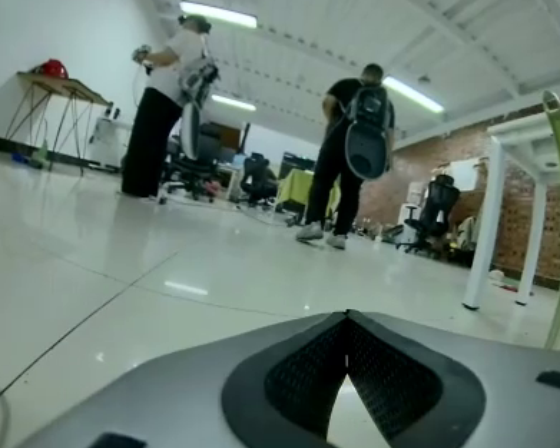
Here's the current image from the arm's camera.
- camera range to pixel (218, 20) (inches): 108.3
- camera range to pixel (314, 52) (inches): 113.0
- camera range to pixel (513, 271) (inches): 62.3
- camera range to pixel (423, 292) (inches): 30.2
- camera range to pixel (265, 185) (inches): 180.2
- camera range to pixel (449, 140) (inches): 116.5
